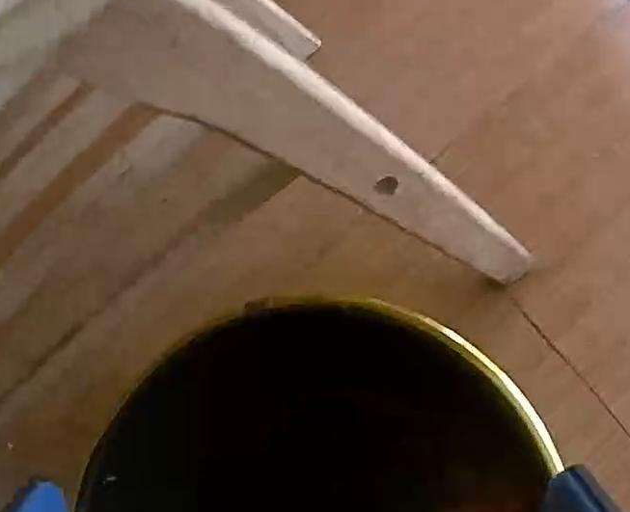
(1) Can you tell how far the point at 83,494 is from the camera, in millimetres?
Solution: 276 millimetres
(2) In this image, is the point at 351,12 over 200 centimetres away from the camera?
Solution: no
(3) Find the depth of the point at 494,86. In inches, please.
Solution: 24.0 inches
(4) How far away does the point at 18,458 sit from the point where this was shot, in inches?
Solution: 25.0 inches
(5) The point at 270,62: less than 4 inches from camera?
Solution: no
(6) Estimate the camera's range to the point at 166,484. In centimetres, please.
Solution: 32.6 centimetres
